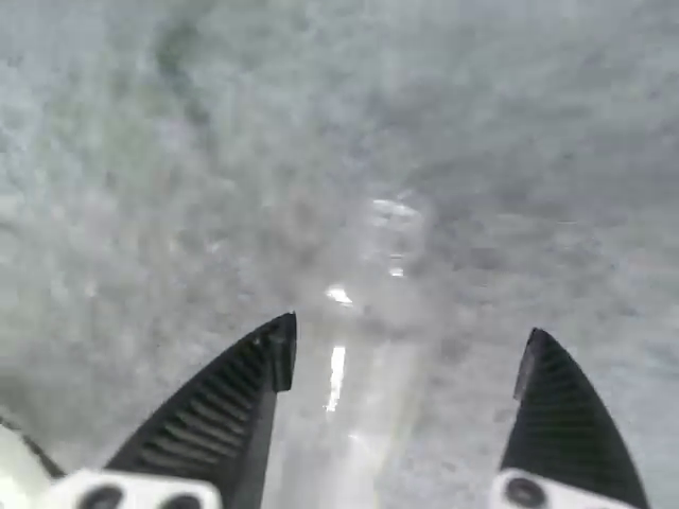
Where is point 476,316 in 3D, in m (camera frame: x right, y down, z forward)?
(0.043, 0.020, 0.158)

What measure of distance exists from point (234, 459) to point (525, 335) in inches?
4.33

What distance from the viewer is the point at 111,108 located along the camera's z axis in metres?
0.141

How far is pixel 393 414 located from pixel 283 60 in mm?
129

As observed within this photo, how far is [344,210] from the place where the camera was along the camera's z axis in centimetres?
14.7

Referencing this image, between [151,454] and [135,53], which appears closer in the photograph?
[151,454]

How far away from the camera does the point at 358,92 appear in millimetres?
131

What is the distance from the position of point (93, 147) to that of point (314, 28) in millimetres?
77

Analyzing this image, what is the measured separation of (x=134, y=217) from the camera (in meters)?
0.156

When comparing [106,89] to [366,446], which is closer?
[106,89]

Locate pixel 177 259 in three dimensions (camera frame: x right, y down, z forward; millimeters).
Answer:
(-57, 1, 161)

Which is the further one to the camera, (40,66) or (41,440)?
(41,440)

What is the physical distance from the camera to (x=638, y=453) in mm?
176

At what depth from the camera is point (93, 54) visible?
0.135 m

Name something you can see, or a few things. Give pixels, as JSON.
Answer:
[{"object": "clear bottle", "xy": [367, 356]}]

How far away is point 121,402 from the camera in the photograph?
19.4 cm

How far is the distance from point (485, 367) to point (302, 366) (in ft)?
0.215

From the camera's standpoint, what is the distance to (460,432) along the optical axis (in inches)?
7.16
